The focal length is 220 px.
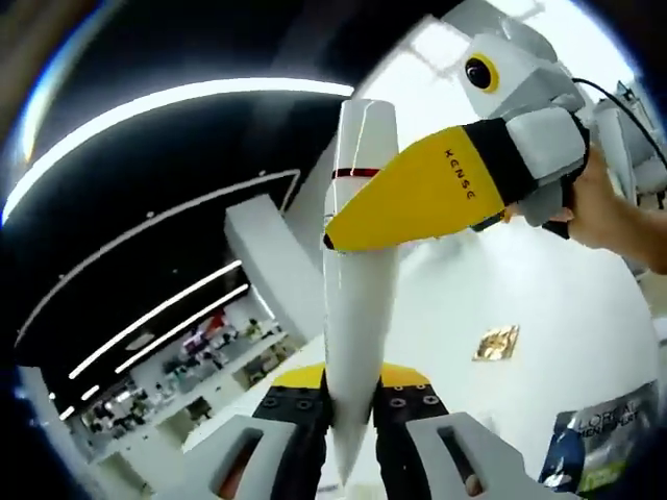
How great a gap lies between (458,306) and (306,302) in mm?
2570

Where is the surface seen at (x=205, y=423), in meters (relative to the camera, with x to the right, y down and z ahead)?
(-0.590, 0.685, 0.610)

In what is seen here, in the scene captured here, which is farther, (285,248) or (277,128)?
(285,248)

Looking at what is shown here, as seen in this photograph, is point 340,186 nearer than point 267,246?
Yes

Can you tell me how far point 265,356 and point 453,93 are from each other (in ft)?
14.37

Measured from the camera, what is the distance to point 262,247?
282.7 centimetres

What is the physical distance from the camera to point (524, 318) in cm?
23.3

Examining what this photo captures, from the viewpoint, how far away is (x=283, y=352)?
341.1 centimetres

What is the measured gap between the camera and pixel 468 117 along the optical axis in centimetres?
155.3

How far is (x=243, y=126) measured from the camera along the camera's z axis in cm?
186.9

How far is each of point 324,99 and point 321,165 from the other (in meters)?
1.11

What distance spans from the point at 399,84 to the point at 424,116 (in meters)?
0.49

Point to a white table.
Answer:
[522,302]

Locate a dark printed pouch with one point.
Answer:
(607,438)

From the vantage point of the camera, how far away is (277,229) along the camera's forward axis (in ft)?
9.96

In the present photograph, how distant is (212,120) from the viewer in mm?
1517

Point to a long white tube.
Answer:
(355, 311)

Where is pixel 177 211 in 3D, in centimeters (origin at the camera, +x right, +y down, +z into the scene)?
(-199.8, -60.8, 204.2)

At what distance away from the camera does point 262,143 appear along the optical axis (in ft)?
7.53

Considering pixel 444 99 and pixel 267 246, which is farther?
pixel 267 246
